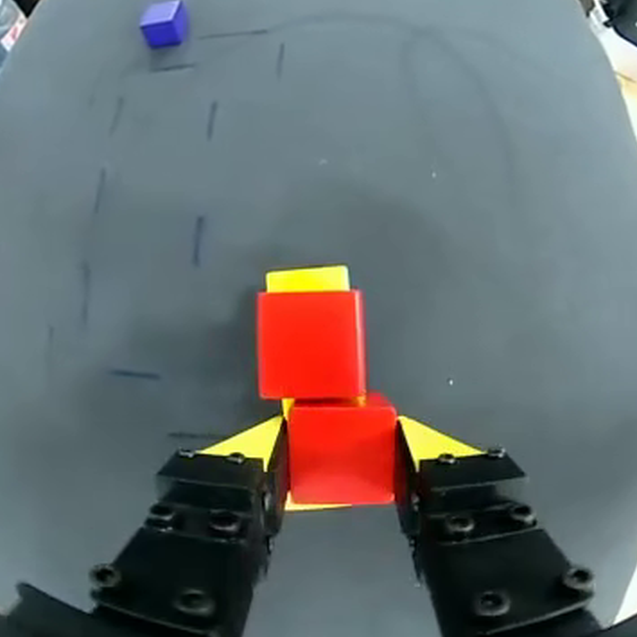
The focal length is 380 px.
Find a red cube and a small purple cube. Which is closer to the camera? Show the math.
Red cube: pixel (309, 332), depth ≈ 10.4 cm
Small purple cube: pixel (165, 18), depth ≈ 22.4 cm
Depths: 10.4 < 22.4
Answer: red cube
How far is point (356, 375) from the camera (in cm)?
10.1
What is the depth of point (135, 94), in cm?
24.4
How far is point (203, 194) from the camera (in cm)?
23.2
